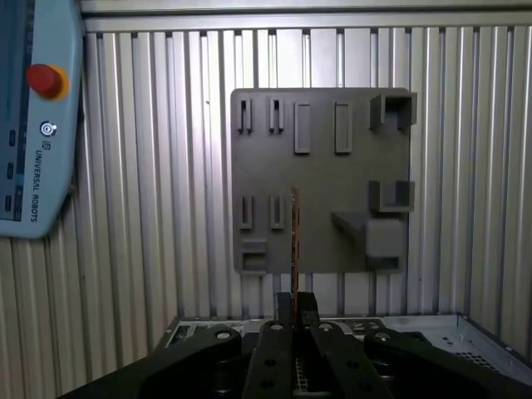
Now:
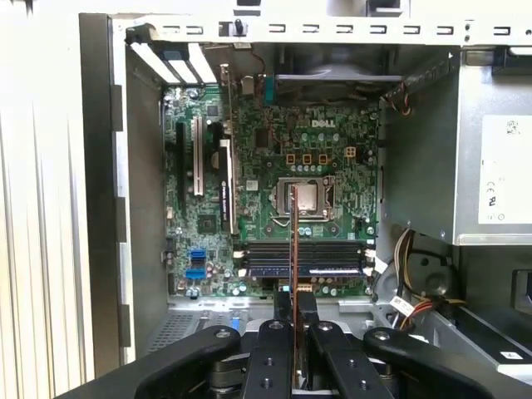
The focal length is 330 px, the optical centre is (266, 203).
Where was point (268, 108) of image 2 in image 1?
hidden
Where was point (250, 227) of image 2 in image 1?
out of view
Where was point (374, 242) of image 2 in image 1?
out of view
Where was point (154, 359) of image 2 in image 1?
on the gripper
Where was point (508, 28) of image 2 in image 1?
out of view
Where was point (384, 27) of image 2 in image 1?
out of view
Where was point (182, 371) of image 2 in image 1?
on the gripper
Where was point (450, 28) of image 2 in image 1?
out of view
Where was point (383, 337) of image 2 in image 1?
on the gripper
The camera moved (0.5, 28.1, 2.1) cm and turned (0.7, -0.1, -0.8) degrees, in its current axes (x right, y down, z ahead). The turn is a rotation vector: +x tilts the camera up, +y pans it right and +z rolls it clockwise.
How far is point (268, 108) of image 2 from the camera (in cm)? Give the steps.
In image 1: hidden, so can't triangulate
Depth ~ 37.2 cm
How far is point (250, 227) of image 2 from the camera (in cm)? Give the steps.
In image 1: out of view, so can't triangulate
Depth ~ 38.2 cm
